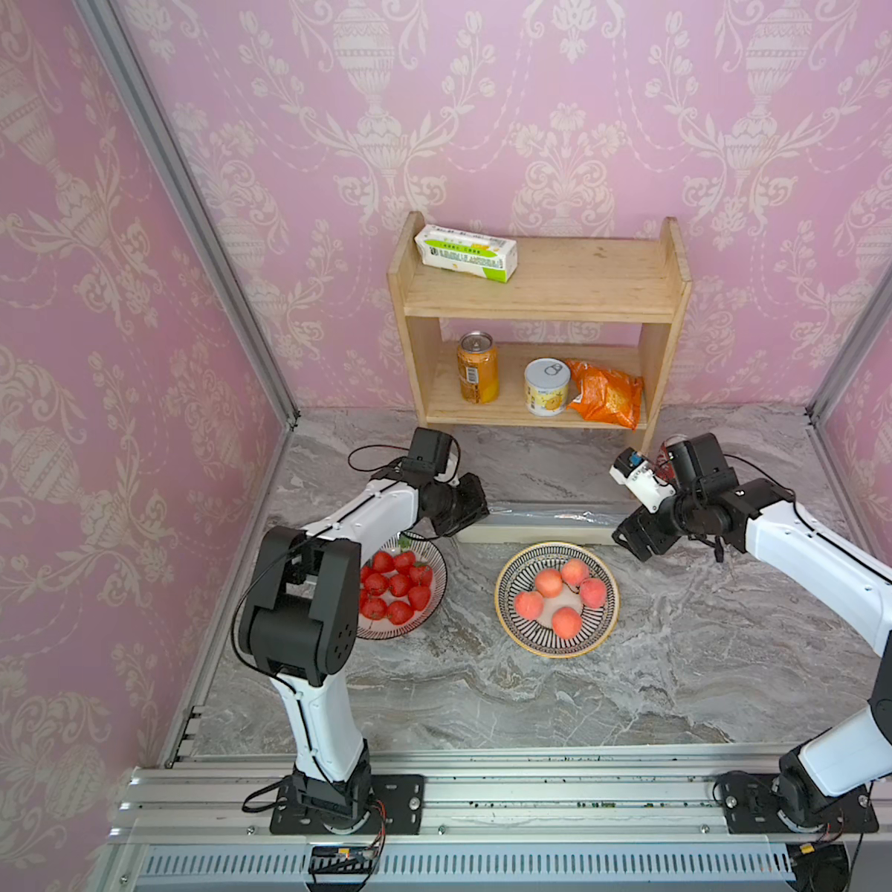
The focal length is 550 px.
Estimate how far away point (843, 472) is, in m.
1.178
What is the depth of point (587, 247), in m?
0.864
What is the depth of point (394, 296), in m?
0.745
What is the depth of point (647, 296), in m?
0.781
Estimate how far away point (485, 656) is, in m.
0.886
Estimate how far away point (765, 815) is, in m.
0.738
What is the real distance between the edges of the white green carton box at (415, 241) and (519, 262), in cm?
15.5
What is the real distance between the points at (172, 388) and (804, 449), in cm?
118.6
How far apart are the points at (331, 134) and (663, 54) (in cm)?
49.0
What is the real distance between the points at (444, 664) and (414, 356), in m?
0.485
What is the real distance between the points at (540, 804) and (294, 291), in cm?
95.8
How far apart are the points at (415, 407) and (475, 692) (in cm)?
46.1
